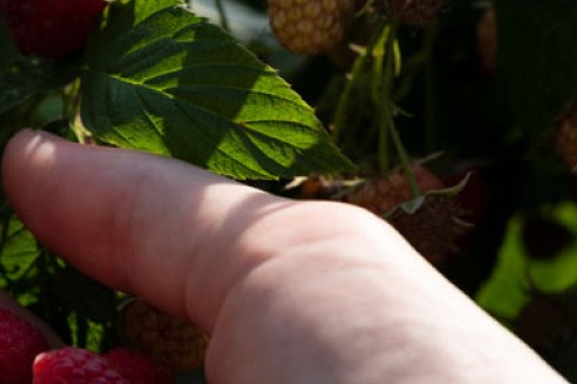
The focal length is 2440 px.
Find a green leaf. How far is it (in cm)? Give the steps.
Location: (198, 96)
Edge pixels: (90, 44), (351, 168)
Size in the image = sqrt((351 - 90)**2 + (168 - 44)**2) = 289 px
True size ~ 4.5 cm
Distance from the camera = focal length * true size / size in the image = 2440 * 4.5 / 289 = 38.0 cm
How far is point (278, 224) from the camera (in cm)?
38.4
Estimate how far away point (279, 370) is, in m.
0.370
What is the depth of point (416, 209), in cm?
40.0
